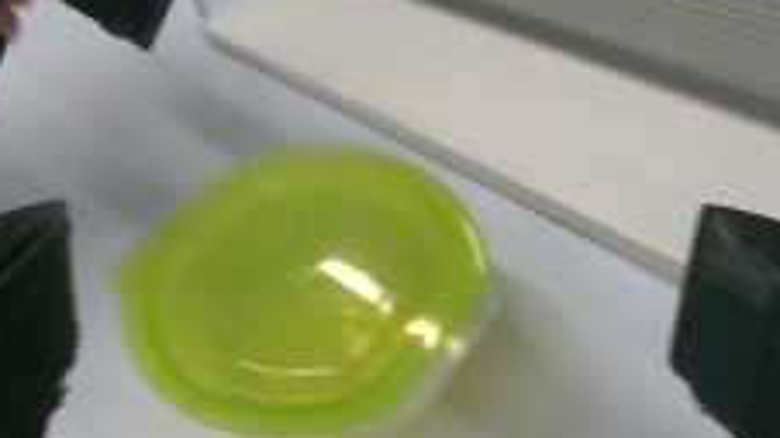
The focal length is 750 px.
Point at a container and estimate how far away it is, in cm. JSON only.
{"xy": [312, 291], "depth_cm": 23.4}
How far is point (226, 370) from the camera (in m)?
0.209
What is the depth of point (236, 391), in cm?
19.8
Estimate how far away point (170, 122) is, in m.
0.393
